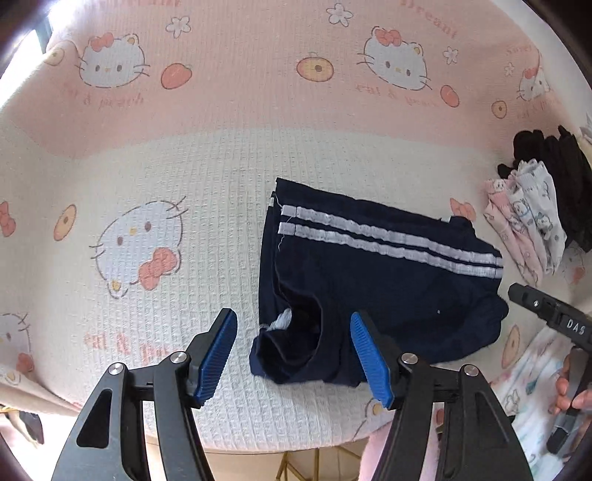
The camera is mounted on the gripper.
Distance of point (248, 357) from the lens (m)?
0.162 meters
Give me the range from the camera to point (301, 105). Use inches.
10.6 inches
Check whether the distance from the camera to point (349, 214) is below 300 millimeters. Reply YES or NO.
YES
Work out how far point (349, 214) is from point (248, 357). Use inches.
5.8 inches
